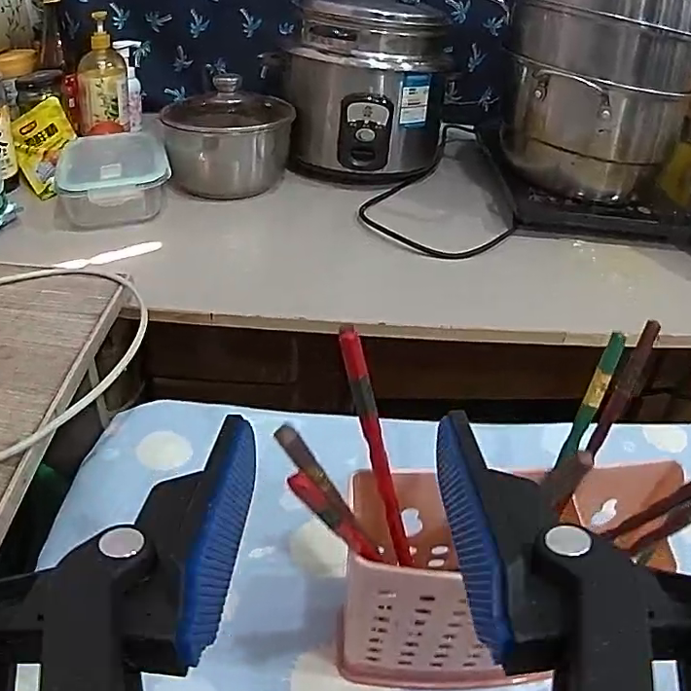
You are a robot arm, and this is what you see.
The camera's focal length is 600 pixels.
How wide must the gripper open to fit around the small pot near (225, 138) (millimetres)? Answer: 175
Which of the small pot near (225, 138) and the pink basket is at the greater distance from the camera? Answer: small pot
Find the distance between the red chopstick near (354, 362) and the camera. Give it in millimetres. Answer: 259
